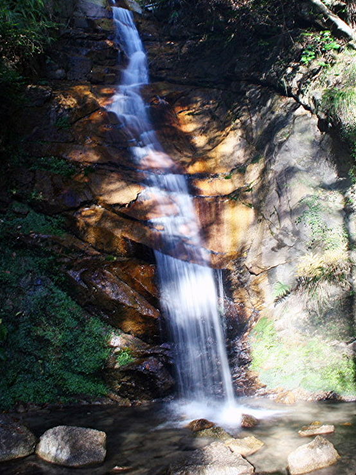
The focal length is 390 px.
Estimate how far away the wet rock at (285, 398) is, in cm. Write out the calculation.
Endpoints: (275, 398), (296, 398)
Actual span ≈ 32.2 cm
Span in the image = 296 - 275 = 21 px
Distance = focal length · actual span / span in the image = 390 · 32.2 / 21 = 598.0 cm
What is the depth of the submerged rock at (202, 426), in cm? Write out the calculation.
Endpoints: (187, 428), (214, 422)
Actual span ≈ 36.4 cm
Span in the image = √((214 - 187)² + (428 - 422)²) = 28 px
Distance = focal length · actual span / span in the image = 390 · 36.4 / 28 = 507.0 cm
